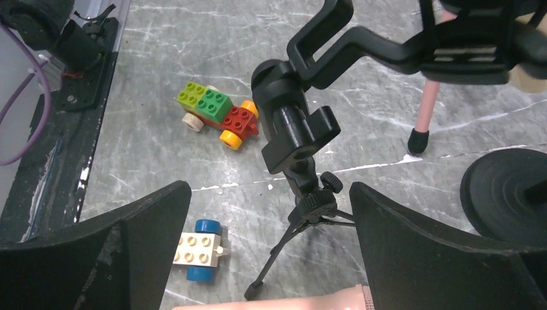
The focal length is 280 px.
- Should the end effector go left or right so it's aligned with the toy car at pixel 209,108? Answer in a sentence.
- From the hand's current position, the toy car at pixel 209,108 is to the left.
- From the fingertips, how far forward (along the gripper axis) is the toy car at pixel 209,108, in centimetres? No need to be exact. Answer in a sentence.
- To be level with the toy car at pixel 209,108, the gripper must still advance 18 cm.
